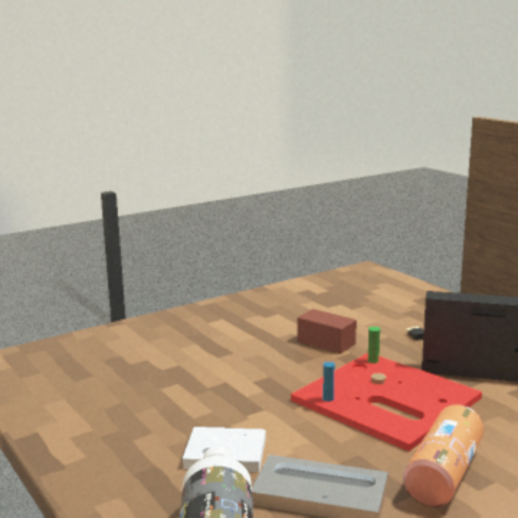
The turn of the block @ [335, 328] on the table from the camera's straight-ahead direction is 53 degrees.
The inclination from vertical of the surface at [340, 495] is 90 degrees.
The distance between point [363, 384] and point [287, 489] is 26.2 centimeters.
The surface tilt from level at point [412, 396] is 0 degrees.
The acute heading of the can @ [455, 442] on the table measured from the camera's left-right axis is 61 degrees.
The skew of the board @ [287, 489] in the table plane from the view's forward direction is 73 degrees.
